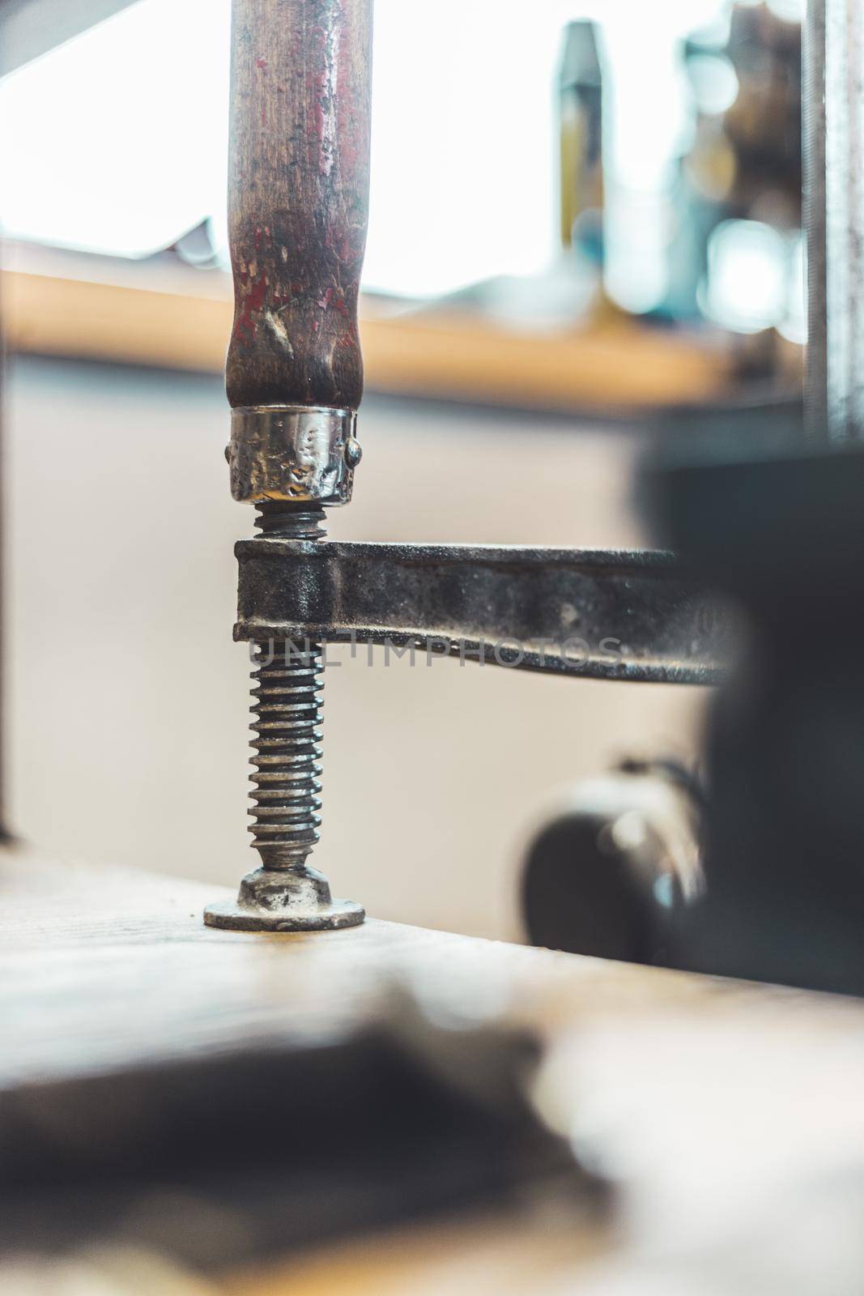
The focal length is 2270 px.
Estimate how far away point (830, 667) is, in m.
0.236
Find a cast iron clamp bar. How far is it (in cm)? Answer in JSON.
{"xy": [491, 606], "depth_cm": 42.4}
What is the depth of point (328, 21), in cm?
45.5
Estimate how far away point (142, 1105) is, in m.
0.286
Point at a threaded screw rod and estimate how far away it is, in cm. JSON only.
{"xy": [287, 775], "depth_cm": 49.4}
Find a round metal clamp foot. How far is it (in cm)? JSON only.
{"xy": [284, 905], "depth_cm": 45.9}
